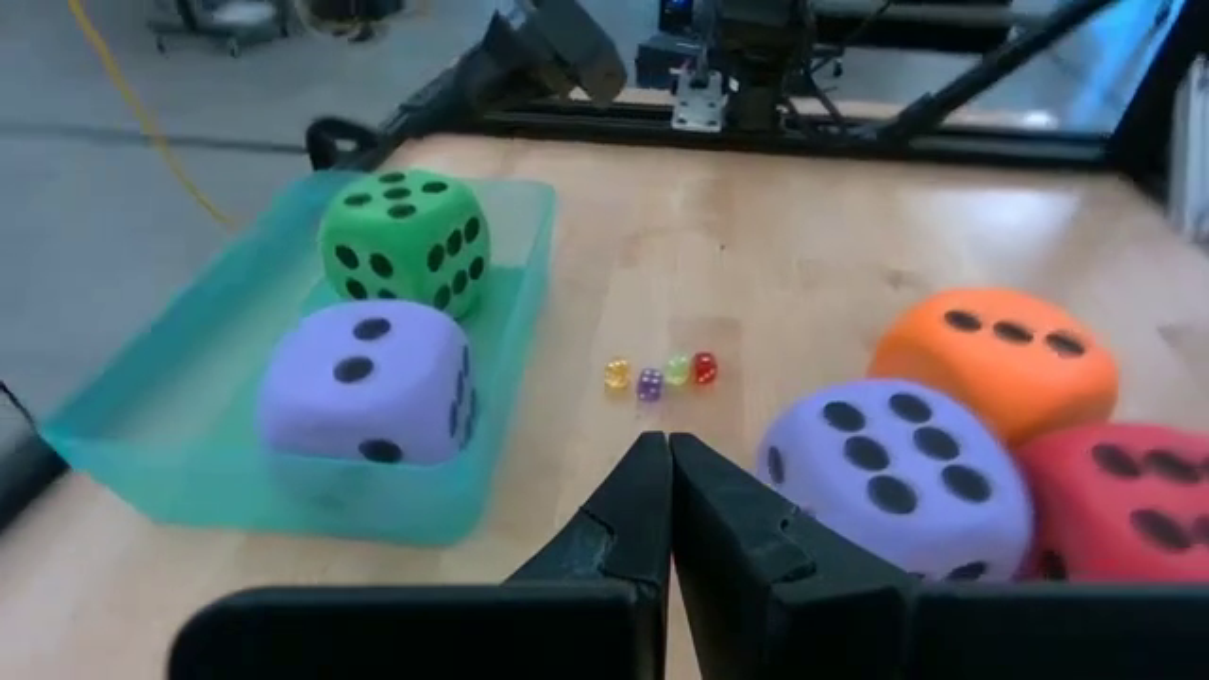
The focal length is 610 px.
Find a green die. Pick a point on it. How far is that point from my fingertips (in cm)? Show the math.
Where the fingertips would meet: pixel (666, 453), depth: about 11.0 cm
Green die: pixel (405, 237), depth: about 34.7 cm
Forward = object depth - fingertip depth = 34.7 - 11.0 = 23.7 cm
Right of the fingertips: about -12.6 cm
Down from the fingertips: about -8.1 cm
Distance = sqrt(forward^2 + right^2 + down^2) = sqrt(23.7^2 + (-12.6)^2 + (-8.1)^2) = 28.0 cm
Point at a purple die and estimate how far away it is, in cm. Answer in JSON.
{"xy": [365, 382], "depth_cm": 25.2}
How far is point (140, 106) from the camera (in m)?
3.064
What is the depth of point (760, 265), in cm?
46.9
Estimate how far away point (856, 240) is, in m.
0.499
